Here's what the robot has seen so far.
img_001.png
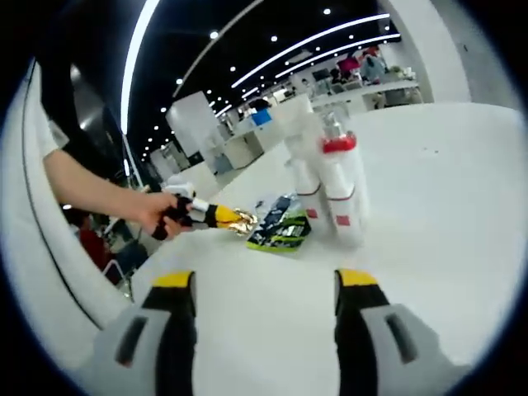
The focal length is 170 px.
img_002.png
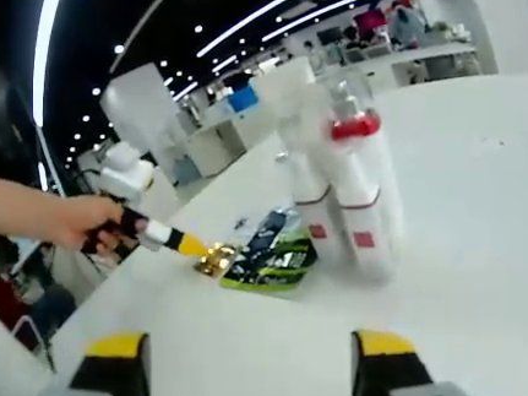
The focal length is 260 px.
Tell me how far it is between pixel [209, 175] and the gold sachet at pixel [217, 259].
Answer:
3659mm.
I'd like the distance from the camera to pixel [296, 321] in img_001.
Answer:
147mm.
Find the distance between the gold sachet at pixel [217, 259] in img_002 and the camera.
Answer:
350mm.
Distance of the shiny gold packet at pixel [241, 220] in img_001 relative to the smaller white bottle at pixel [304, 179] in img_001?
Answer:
183mm.
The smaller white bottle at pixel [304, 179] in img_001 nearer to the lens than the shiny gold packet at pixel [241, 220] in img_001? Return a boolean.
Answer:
True
